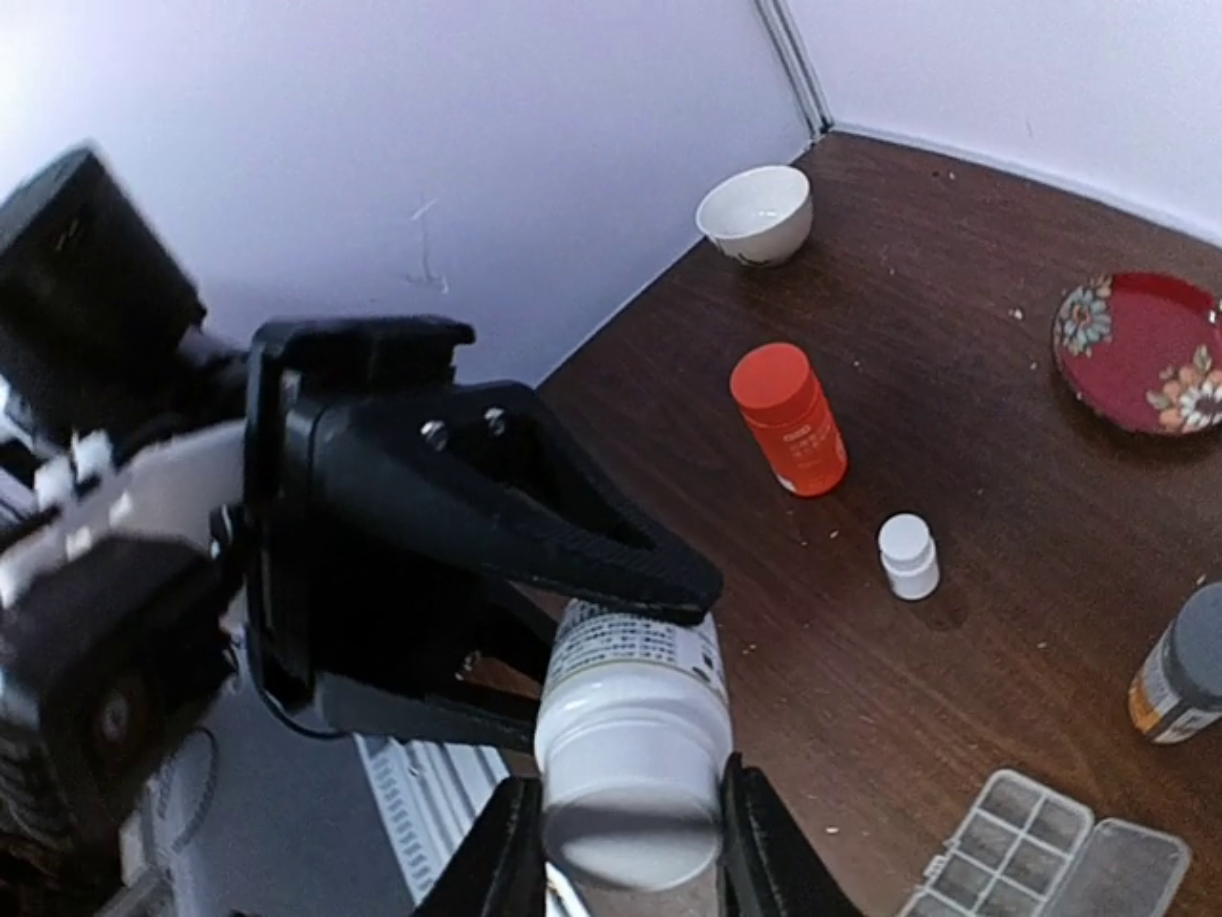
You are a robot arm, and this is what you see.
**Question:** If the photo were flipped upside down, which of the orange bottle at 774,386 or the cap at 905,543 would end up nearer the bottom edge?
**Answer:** the orange bottle

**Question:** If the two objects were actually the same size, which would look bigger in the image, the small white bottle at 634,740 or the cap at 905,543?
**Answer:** the small white bottle

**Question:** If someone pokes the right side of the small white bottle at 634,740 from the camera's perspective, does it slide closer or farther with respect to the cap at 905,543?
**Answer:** farther

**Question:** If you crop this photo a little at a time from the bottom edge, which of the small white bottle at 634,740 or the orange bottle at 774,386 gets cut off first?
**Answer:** the small white bottle

